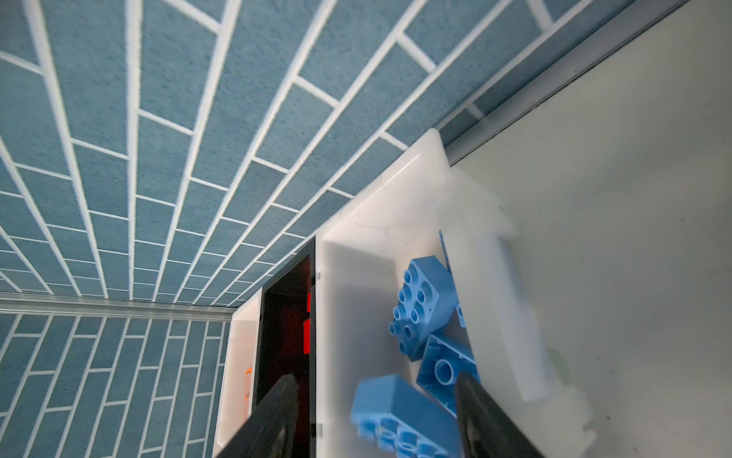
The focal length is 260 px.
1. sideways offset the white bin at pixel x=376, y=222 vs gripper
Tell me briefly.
From here, 0.003 metres right.
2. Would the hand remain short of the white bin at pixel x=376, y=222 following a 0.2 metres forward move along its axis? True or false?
False
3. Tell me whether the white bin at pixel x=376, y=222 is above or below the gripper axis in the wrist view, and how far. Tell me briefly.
A correction of 0.014 metres up.
